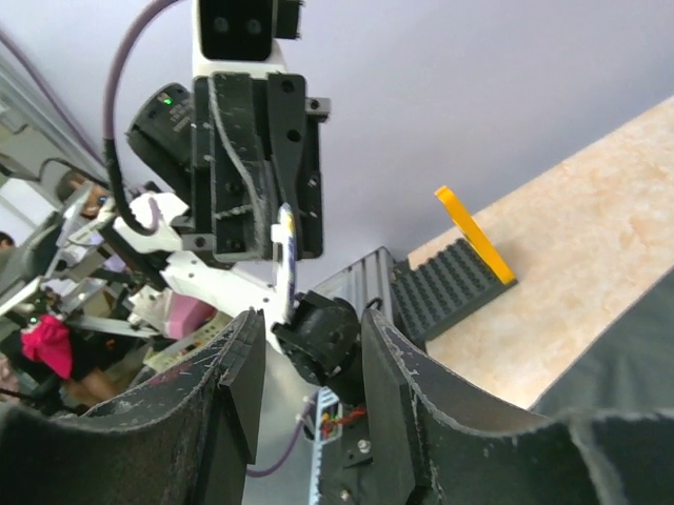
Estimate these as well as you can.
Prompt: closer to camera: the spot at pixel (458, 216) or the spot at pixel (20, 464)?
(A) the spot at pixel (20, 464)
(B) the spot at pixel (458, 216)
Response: A

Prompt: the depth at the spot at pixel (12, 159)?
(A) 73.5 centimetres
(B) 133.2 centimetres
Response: A

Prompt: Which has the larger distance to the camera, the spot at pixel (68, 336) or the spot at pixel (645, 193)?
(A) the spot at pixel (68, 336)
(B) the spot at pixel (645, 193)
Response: A

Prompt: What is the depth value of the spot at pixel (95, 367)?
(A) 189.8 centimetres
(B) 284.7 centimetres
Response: B

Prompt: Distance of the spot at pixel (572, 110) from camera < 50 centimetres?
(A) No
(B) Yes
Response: A

